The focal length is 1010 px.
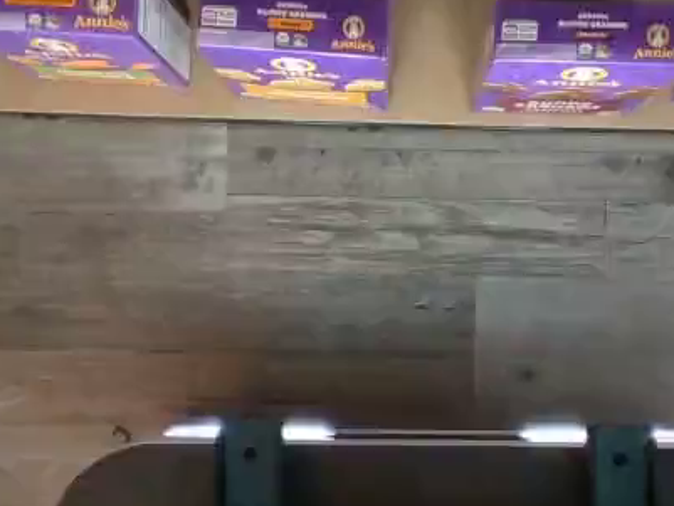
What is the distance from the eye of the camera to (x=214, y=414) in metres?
0.994

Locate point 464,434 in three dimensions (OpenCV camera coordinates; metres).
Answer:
(0.093, 0.132, 0.729)

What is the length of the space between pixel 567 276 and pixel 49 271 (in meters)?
0.507

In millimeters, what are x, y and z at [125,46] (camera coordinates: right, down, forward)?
(-157, -153, 767)

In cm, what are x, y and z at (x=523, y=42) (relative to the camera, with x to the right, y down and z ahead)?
(13.2, -14.8, 71.9)

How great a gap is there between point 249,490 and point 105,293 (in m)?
0.422

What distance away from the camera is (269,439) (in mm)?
635

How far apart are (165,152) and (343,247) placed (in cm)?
19.8

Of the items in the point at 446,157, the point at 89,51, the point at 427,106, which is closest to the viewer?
the point at 89,51

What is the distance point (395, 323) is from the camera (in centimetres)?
98.6

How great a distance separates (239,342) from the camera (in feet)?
3.261

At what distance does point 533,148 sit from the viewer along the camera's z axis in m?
0.985

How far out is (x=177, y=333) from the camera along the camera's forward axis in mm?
998

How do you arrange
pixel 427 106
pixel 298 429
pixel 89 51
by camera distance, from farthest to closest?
pixel 427 106, pixel 89 51, pixel 298 429

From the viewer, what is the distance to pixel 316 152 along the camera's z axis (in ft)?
3.266

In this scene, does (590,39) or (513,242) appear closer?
(590,39)

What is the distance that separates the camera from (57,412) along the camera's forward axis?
1.002 metres

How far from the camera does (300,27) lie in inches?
28.58

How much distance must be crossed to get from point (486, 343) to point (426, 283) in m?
0.083

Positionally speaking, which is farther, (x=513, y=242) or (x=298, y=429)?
(x=513, y=242)

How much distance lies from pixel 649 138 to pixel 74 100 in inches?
21.39

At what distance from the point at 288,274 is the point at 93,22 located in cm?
34.3

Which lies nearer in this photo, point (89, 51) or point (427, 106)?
point (89, 51)
